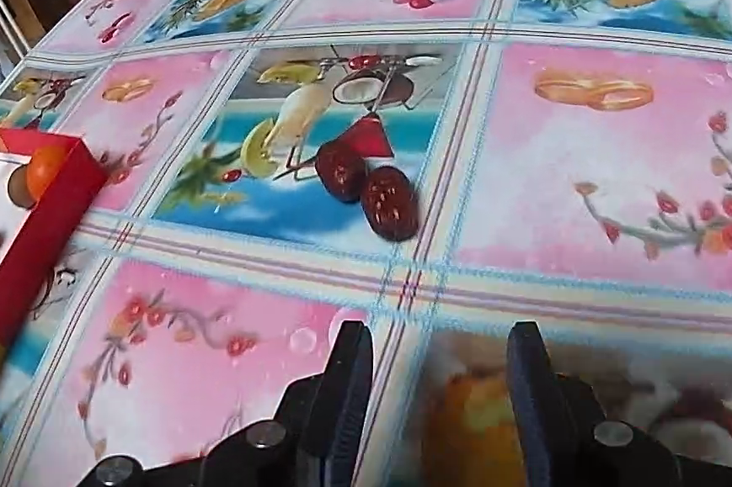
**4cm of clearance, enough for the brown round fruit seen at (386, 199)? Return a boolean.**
True

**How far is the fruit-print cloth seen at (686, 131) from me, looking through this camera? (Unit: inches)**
7.8

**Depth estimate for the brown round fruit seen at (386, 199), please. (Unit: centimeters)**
18.4

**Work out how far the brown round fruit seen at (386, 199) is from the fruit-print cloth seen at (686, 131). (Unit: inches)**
5.0

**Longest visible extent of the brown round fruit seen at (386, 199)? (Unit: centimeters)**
2.9

